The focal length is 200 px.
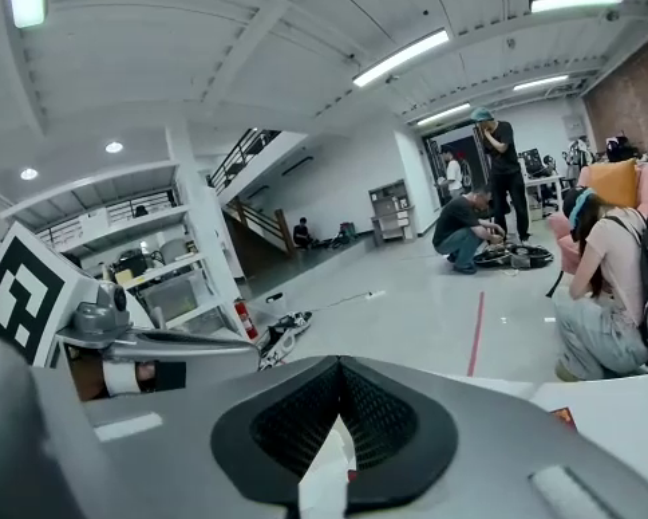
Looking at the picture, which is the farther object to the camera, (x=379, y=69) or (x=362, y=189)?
(x=362, y=189)

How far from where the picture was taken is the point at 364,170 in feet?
13.746

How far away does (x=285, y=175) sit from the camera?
550.3 centimetres

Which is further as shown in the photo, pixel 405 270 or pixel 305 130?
pixel 305 130

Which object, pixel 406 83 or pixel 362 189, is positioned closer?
pixel 406 83

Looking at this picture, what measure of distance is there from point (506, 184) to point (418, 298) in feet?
5.881

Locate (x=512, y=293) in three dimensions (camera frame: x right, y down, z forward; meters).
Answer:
(1.459, 0.271, 1.196)

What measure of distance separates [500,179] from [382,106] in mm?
2762

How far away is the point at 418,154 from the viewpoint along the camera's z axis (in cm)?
449.7

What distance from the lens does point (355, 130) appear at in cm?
397.1

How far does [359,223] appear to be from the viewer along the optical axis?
4711 millimetres

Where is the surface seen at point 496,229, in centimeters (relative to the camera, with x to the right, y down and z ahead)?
(176.7, -30.1, 166.0)

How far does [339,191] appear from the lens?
474.5 cm

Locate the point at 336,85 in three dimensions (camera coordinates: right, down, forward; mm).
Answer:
(144, -2540, 2393)

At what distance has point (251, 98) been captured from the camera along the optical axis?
222.4cm

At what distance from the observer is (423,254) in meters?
2.799

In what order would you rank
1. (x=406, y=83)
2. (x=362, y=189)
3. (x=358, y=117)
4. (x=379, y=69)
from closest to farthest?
(x=379, y=69), (x=406, y=83), (x=358, y=117), (x=362, y=189)

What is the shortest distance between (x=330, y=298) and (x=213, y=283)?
1.310 meters

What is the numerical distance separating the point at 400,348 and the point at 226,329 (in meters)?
1.740

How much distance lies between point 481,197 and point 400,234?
251.1 cm

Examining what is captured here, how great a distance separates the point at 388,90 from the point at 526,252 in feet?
10.791

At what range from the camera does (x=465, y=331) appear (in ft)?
3.594

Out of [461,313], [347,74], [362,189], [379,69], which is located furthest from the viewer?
[362,189]
